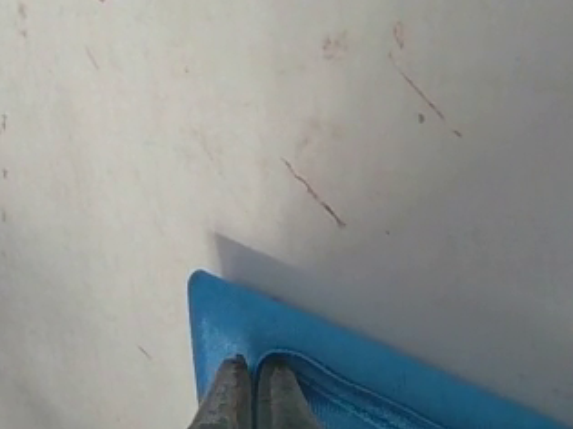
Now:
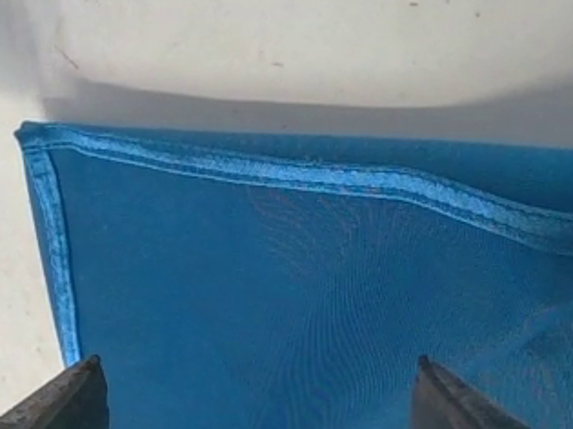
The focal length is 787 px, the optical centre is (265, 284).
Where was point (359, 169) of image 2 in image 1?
moved
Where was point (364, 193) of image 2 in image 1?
moved
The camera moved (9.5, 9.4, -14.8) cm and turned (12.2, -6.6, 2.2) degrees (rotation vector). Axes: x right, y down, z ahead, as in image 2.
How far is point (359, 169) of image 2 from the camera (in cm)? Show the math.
Match in image 1: it moved, so can't triangulate
Depth by eye ~ 19.0 cm
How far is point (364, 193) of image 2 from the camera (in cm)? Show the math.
Match in image 1: it moved, so can't triangulate
Depth by eye ~ 19.2 cm
